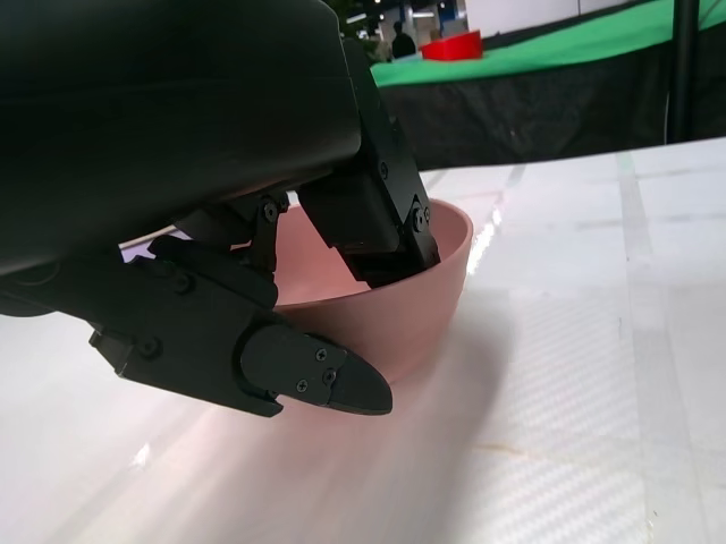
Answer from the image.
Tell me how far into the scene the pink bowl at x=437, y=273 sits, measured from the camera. approx. 0.13 meters
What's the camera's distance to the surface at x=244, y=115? approx. 0.07 meters
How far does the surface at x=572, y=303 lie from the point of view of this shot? approx. 0.20 meters
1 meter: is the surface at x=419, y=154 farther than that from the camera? nope
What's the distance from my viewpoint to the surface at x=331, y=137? approx. 0.08 meters
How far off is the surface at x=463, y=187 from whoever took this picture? approx. 0.41 meters
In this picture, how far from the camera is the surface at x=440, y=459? approx. 0.14 meters
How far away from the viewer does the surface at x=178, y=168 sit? approx. 0.06 meters
